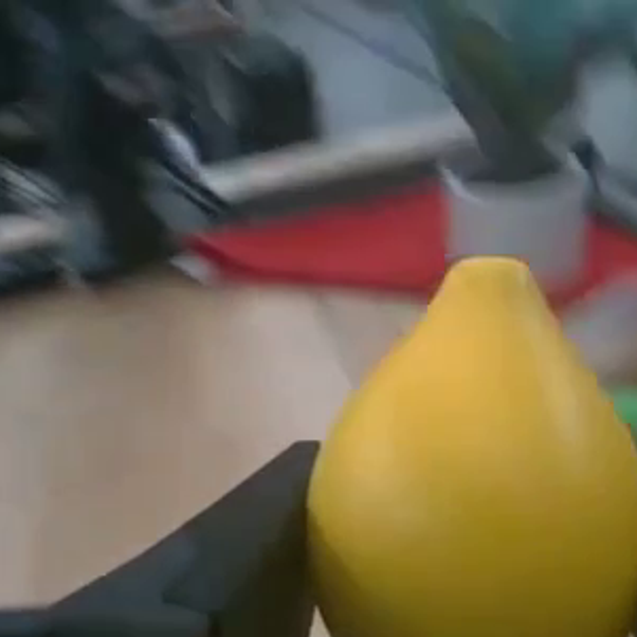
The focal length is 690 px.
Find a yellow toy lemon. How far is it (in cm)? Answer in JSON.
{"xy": [481, 508], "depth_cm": 7.4}
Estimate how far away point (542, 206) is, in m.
0.460
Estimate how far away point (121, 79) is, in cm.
38.2
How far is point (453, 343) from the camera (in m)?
0.084
